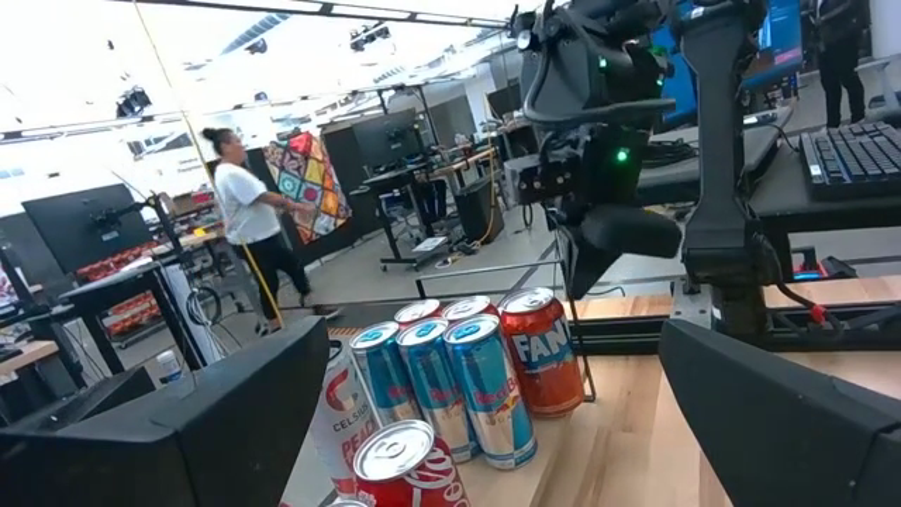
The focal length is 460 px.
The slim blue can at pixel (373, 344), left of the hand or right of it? Left.
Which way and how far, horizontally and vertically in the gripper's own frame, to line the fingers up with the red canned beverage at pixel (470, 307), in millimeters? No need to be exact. Right: 5 millimeters, down: 152 millimeters.
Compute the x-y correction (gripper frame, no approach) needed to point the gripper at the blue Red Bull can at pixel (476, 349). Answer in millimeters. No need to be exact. Right: 7 millimeters, down: 149 millimeters.
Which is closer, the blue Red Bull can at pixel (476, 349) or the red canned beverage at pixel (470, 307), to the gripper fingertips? The blue Red Bull can.
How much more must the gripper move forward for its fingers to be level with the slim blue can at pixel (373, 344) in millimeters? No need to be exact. 290 millimeters.
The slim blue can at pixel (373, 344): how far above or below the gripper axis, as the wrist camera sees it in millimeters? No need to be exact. Down: 174 millimeters.
